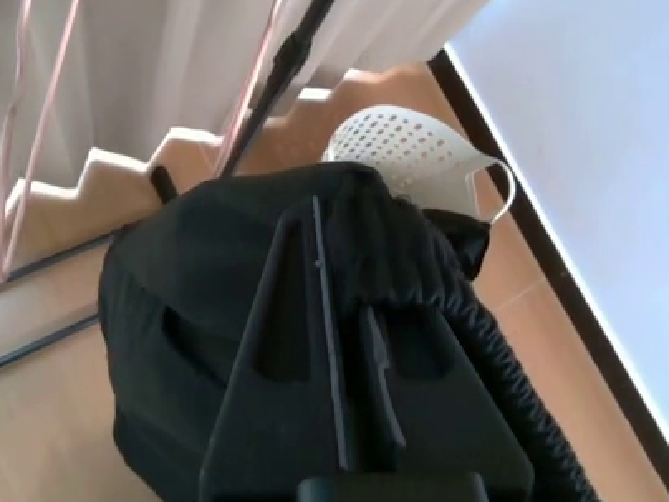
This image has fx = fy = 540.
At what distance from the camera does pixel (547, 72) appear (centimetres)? About 148.4 cm
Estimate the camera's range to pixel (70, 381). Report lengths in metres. About 1.140 m
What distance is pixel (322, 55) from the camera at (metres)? About 1.249 m
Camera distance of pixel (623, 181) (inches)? About 57.1 in
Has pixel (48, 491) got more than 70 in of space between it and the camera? No
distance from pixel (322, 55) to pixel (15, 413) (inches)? About 40.6 in
